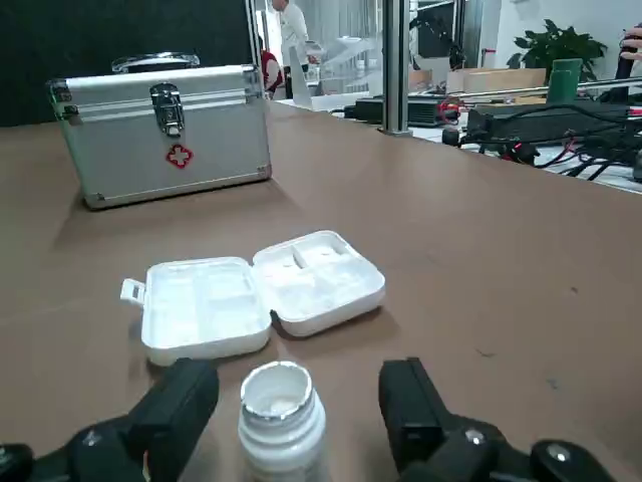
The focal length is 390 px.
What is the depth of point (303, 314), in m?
0.241
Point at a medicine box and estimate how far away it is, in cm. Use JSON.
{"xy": [263, 292], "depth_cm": 27.3}
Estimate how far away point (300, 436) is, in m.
0.133
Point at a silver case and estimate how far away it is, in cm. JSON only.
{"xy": [166, 125], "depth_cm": 48.3}
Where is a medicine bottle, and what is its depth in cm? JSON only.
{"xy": [281, 431], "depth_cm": 13.1}
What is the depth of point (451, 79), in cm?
136.9
